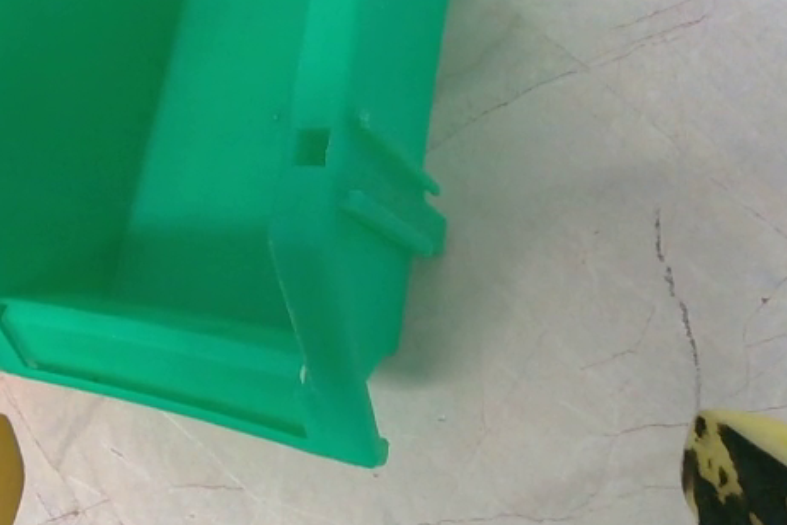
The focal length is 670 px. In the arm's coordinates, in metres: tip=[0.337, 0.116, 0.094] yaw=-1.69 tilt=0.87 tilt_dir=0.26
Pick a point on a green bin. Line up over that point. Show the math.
Green bin: at (365, 212)
Going straight down, the gripper lands at: (485, 436)
Offset right in the picture ~ -0.003 m
Offset up in the picture ~ 0.039 m
Picture right, in the arm's axes = (cos(yaw), sin(yaw)) = (cos(-1.69), sin(-1.69)) = (-0.119, -0.993)
Picture up, in the arm's axes = (-sin(yaw), cos(yaw)) = (0.993, -0.119)
Move = offset right * picture right + offset up * picture up = -0.003 * (-0.119, -0.993) + 0.039 * (0.993, -0.119) = (0.039, -0.002) m
Target = tip + move = (0.337, 0.116) + (0.039, -0.002) = (0.376, 0.114) m
Length of the move = sqrt(0.039**2 + (-0.002)**2) = 0.039 m
Lined up before the move (within 0.02 m)? 0.039 >= 0.02, so no
